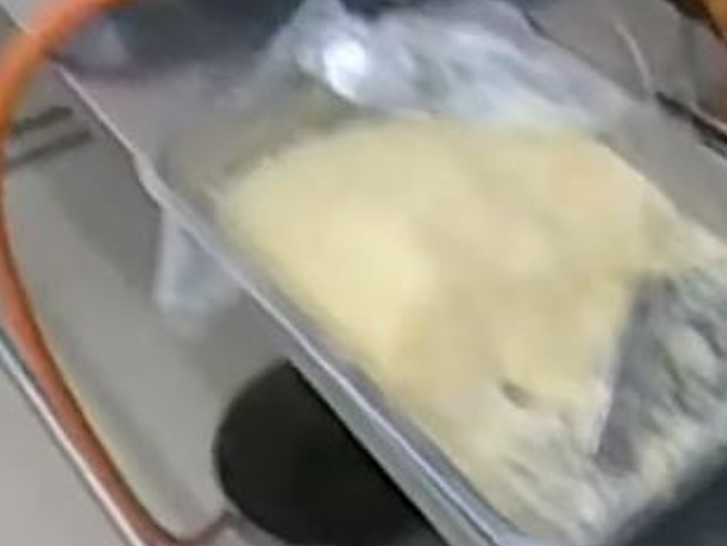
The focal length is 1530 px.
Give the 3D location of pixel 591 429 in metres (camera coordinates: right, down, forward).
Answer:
(0.125, 0.086, 0.828)

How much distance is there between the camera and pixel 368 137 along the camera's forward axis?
3.266 feet

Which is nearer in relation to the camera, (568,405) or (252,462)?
(568,405)

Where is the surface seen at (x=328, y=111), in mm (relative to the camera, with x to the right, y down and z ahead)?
(-23, -105, 998)

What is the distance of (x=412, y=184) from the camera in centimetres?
95.4

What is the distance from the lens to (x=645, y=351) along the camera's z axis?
0.856 m

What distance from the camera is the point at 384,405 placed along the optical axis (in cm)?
79.5

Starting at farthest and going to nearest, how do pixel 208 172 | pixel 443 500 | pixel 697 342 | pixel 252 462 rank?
pixel 252 462
pixel 208 172
pixel 697 342
pixel 443 500

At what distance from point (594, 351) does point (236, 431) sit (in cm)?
100.0

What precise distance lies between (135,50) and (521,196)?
38.1cm

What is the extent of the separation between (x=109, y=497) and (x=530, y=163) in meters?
0.927

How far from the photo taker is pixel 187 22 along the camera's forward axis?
118.2cm

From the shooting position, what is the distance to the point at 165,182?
0.941 meters

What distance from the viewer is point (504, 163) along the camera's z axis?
967 mm

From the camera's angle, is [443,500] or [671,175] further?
[671,175]

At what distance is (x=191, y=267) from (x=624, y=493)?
1.005ft

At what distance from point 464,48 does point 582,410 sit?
300mm

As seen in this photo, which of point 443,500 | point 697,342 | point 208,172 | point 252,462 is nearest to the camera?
point 443,500

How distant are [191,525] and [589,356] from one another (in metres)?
1.027

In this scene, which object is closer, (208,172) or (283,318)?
(283,318)

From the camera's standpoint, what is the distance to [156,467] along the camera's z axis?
186.0cm

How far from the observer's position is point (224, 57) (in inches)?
46.86

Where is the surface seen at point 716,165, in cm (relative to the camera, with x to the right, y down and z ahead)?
(21.1, -6.4, 90.1)
